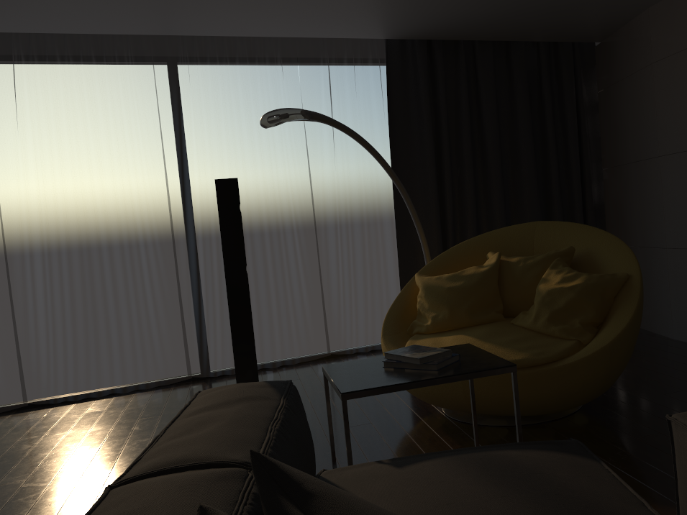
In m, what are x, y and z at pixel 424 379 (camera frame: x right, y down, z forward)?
(0.26, 0.39, 2.04)

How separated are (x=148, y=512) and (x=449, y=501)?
2.25 ft

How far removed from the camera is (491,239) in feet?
13.2

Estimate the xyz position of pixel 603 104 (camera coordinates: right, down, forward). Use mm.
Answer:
(2314, -1363, 5400)

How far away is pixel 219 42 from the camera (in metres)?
5.07

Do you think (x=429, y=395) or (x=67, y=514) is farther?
(x=429, y=395)

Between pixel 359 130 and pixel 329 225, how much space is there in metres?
0.85

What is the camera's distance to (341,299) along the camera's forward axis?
17.4 feet

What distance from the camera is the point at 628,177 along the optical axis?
5061 mm

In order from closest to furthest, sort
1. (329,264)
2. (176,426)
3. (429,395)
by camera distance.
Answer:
(176,426)
(429,395)
(329,264)

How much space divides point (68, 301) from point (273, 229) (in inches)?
61.0

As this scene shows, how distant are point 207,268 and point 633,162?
11.6ft

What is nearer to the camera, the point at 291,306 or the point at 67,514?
the point at 67,514

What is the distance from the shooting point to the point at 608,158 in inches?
213

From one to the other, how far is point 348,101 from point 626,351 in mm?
3264

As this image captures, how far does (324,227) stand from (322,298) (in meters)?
0.59

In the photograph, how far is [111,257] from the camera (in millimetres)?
4838

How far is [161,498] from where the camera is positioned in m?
1.04

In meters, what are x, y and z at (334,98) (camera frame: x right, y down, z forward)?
(-0.07, -1.33, 5.31)

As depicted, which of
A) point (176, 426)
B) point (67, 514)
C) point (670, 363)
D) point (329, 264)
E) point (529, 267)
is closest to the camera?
point (176, 426)

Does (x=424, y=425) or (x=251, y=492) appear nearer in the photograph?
(x=251, y=492)

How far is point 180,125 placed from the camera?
198 inches

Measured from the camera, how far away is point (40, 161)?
4744mm
